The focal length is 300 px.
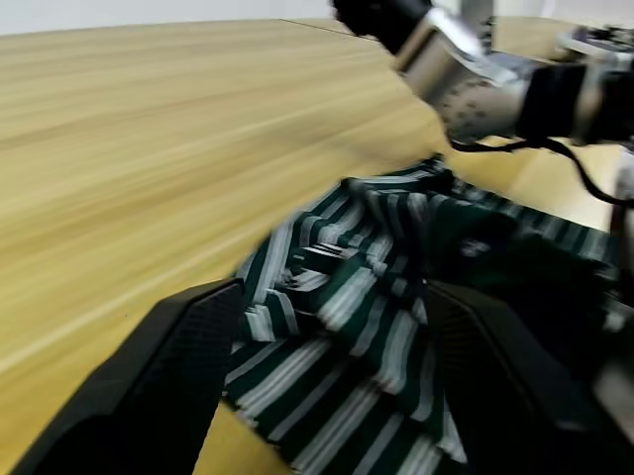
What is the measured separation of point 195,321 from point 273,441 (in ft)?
0.312

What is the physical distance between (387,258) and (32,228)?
10.21 inches

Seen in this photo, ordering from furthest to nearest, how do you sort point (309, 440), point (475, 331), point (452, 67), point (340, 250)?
point (452, 67)
point (340, 250)
point (309, 440)
point (475, 331)

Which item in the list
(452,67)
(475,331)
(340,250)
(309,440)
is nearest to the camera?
(475,331)

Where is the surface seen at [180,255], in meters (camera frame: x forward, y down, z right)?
(0.214, 0.000, -0.100)

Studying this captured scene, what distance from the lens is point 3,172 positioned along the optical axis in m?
0.264

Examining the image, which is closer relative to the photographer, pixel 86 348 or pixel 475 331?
pixel 475 331

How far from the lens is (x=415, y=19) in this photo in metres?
0.260

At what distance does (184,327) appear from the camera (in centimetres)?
6.6

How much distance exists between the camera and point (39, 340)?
0.525ft

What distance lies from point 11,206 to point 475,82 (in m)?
0.390

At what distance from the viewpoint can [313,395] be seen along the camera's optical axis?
0.478 ft

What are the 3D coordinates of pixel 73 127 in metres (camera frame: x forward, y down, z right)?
(0.337, -0.146, -0.280)

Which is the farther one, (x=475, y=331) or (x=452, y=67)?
(x=452, y=67)

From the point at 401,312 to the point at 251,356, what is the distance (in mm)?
88

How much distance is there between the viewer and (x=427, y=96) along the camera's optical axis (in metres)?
0.280

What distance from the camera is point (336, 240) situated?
20.9 cm

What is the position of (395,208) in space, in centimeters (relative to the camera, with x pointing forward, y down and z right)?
(20.7, -3.3, 5.1)

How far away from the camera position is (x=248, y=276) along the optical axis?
18.8 cm

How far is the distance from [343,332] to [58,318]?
16.2 centimetres

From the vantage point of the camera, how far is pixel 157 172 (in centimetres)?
28.7

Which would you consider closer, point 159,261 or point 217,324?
point 217,324

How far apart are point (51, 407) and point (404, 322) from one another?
17.9 cm
